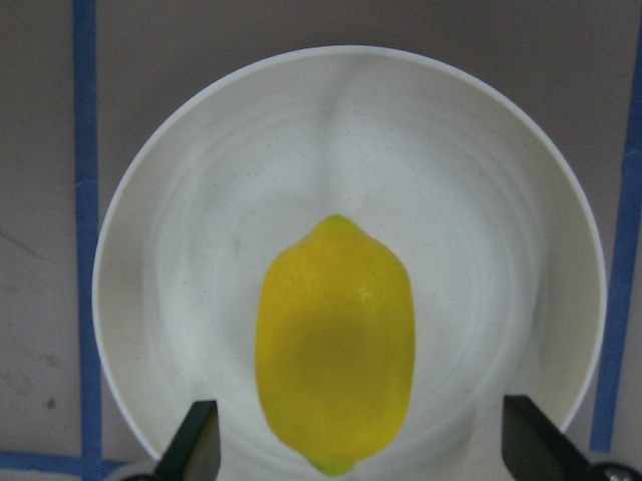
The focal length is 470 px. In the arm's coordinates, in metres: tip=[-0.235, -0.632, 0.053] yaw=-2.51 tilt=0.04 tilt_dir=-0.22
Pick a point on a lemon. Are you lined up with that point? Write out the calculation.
Lemon: at (337, 340)
Spot straight below the gripper: (357, 408)
Gap right in the image ≈ -0.007 m
Gap up in the image ≈ 0.028 m
Image right, in the arm's axes = (cos(yaw), sin(yaw)) = (cos(-2.51), sin(-2.51)) = (-0.807, -0.590)
Image up, in the arm's axes = (-sin(yaw), cos(yaw)) = (0.590, -0.807)
Move = gap right × image right + gap up × image up = -0.007 × (-0.807, -0.590) + 0.028 × (0.590, -0.807) = (0.022, -0.018) m
New position = tip + move = (-0.235, -0.632) + (0.022, -0.018) = (-0.213, -0.650) m
Length of the move = √(0.022² + (-0.018)²) = 0.028 m
Lined up (within 0.02 m)? 0.028 ≥ 0.02, so no
